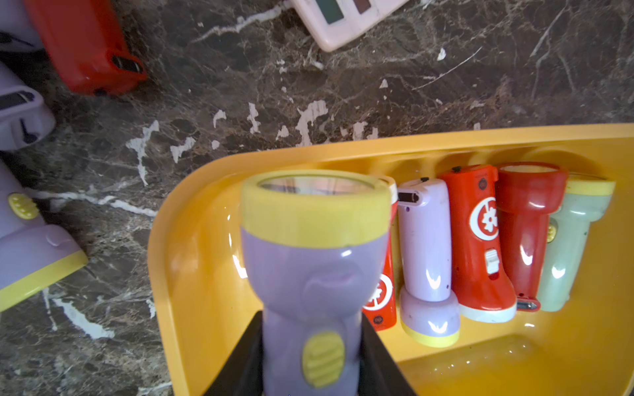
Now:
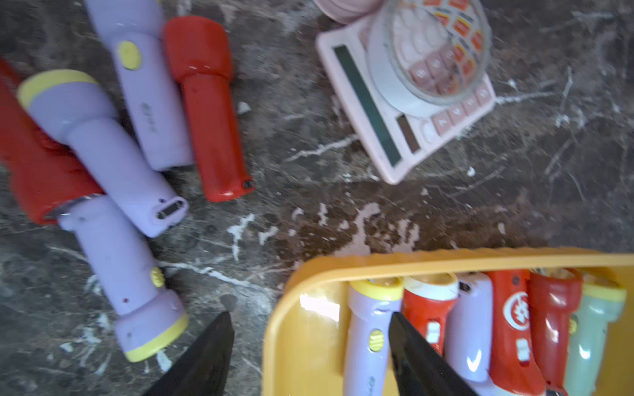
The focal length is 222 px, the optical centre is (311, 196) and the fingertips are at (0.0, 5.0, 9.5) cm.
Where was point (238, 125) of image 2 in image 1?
out of view
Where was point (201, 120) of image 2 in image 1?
out of view
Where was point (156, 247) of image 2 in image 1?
[29, 172]
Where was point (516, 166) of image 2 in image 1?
[497, 47]
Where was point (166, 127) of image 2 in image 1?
out of view
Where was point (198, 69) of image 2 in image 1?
out of view
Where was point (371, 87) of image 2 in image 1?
out of view
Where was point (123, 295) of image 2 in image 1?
out of view
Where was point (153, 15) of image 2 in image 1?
out of view
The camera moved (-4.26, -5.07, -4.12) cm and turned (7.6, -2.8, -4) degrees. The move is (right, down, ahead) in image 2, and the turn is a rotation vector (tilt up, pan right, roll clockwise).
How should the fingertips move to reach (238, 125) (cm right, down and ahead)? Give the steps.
Same point in image 1: out of view, so can't triangulate
Depth by eye ≈ 19.8 cm
Right of the camera ≈ -6.5 cm
Down from the camera ≈ -5.9 cm
From the fingertips = (right, down, depth) - fingertips = (-6.5, -5.9, 19.8) - (0.0, 5.0, 9.5) = (-6.5, -10.9, 10.3) cm
Between the fingers? no
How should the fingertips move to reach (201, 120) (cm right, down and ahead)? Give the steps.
Same point in image 1: out of view, so can't triangulate
Depth by eye ≈ 16.3 cm
Right of the camera ≈ -8.0 cm
Down from the camera ≈ -5.2 cm
From the fingertips = (right, down, depth) - fingertips = (-8.0, -5.2, 16.3) - (0.0, 5.0, 9.5) = (-8.0, -10.2, 6.8) cm
Between the fingers? no
